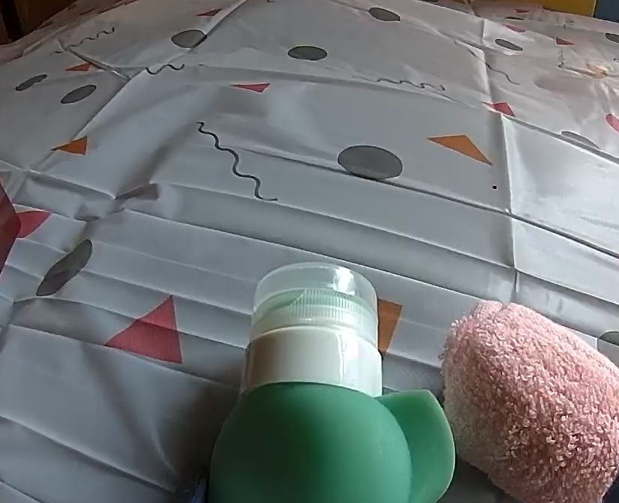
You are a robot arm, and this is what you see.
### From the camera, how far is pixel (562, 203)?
The camera is 0.213 meters from pixel (562, 203).

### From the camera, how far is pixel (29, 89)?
The camera is 0.329 meters from pixel (29, 89).

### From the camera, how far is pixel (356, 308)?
The camera is 0.119 meters from pixel (356, 308).

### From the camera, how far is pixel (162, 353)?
The camera is 0.140 meters from pixel (162, 353).

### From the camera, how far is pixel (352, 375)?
The camera is 0.102 meters from pixel (352, 375).

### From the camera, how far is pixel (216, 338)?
The camera is 0.146 meters from pixel (216, 338).

